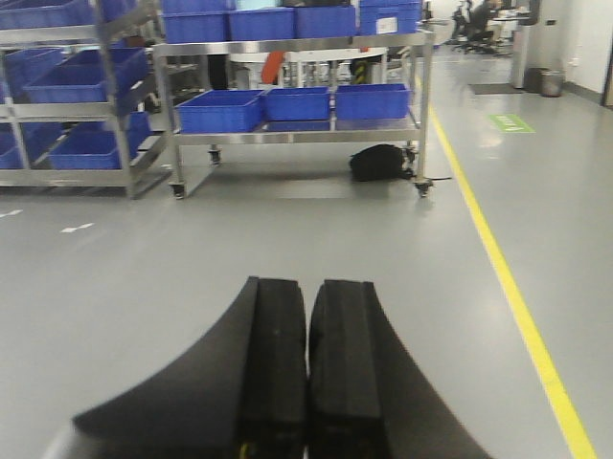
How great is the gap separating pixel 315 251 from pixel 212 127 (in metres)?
0.976

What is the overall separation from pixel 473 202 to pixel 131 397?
2.734 metres

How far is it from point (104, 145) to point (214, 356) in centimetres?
325.6

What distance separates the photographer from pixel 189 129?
105.63 inches

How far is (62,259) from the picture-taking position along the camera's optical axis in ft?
7.417

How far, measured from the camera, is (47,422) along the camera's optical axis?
1.352 m

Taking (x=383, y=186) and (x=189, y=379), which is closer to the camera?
(x=189, y=379)

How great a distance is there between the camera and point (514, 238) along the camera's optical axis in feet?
7.345

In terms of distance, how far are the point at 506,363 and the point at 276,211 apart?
4.695 feet

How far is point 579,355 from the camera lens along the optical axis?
4.873 ft

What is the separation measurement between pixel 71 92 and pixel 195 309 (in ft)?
5.337

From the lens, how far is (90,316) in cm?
182.4

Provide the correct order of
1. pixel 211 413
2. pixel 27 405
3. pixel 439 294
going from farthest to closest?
pixel 439 294 → pixel 27 405 → pixel 211 413

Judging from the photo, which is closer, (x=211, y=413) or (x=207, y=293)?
(x=211, y=413)

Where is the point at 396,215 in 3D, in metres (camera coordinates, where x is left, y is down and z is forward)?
(-0.521, 0.038, 2.444)

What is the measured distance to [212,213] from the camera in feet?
8.593

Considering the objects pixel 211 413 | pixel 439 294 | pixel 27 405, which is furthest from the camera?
pixel 439 294

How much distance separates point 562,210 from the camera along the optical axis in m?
2.487

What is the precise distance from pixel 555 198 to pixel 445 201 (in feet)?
2.019

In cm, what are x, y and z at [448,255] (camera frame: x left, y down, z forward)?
(-66.3, 20.6, 205.4)

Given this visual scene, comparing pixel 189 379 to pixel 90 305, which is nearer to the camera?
pixel 189 379

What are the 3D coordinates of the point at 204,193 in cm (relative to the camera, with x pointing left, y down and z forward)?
(55.4, -9.0, 291.2)

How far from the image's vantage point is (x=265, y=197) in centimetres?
279.8
